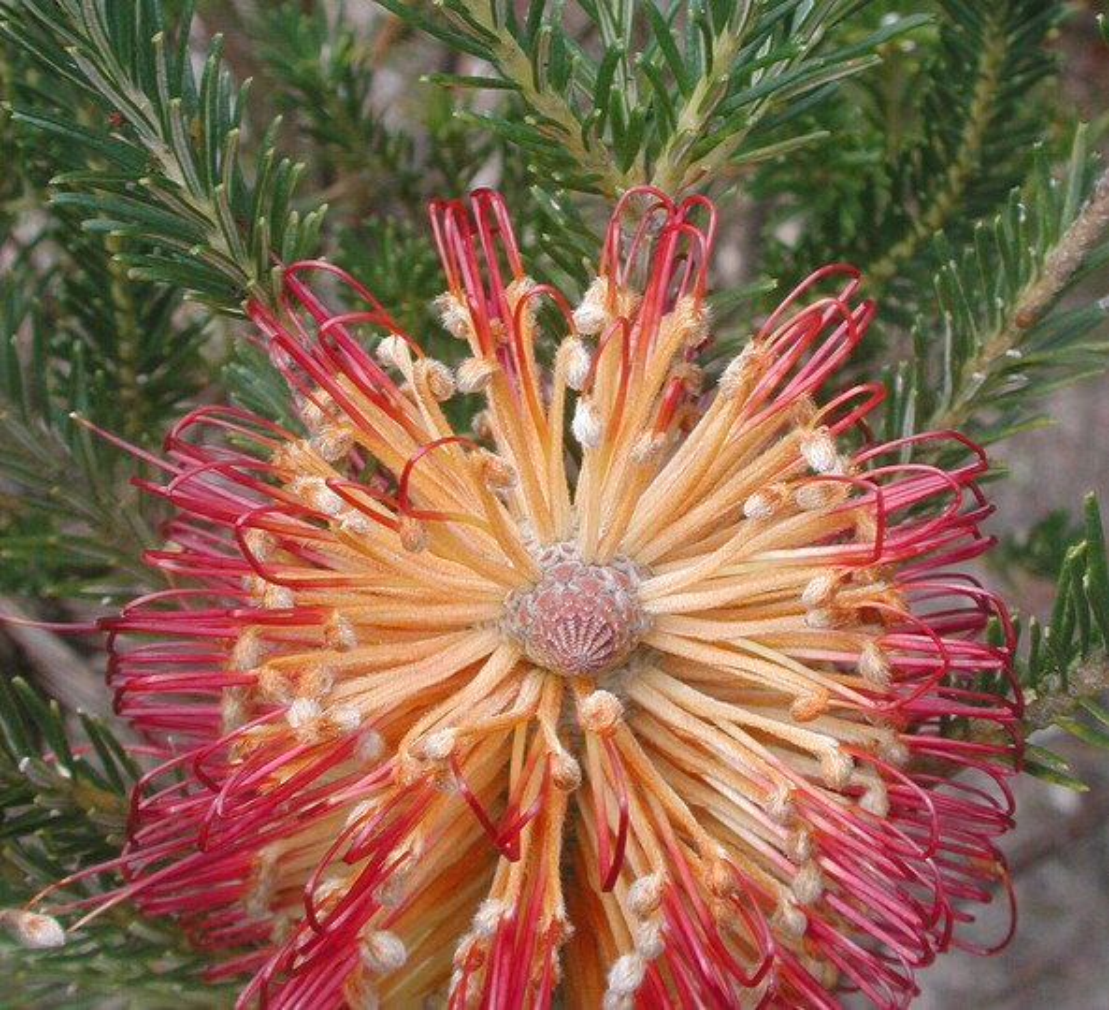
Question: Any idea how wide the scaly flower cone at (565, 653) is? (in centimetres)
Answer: roughly 8.5 centimetres

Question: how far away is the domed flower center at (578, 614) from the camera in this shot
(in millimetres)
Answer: roughly 203 millimetres

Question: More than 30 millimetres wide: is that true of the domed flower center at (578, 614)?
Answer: nope

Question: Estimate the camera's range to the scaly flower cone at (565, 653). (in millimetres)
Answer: roughly 204 millimetres

